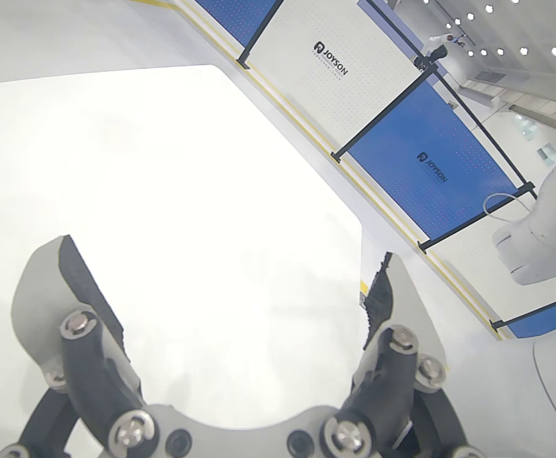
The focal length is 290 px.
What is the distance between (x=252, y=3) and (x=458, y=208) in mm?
2905

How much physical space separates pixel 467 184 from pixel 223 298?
3.406 m

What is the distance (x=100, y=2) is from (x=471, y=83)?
632.6cm

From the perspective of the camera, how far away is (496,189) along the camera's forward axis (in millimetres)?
3017

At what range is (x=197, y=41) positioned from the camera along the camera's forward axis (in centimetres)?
261.1

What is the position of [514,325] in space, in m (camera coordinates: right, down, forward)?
(2.790, 1.139, 3.463)

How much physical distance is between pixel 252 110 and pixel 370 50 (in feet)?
7.938

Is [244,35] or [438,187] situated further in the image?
[438,187]

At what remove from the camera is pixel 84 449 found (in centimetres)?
16.2

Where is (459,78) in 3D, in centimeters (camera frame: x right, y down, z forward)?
(354.3, -294.1, 591.2)

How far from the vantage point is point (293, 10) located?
262.4cm

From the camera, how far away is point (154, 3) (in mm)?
2458

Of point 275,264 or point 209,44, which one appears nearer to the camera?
point 275,264

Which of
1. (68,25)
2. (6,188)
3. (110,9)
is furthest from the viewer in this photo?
(110,9)

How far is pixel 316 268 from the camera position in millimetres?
532

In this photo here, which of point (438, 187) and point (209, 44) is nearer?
point (209, 44)

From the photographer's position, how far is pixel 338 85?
9.307 feet

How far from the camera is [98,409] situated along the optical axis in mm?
55

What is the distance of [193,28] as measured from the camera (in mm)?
2765

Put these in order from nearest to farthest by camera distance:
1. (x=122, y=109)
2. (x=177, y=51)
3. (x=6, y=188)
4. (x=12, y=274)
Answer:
(x=12, y=274) < (x=6, y=188) < (x=122, y=109) < (x=177, y=51)

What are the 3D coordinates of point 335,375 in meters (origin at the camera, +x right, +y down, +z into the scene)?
(0.083, 0.209, 0.403)

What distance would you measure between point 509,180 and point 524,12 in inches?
159.02

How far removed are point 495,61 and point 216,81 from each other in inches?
276.92
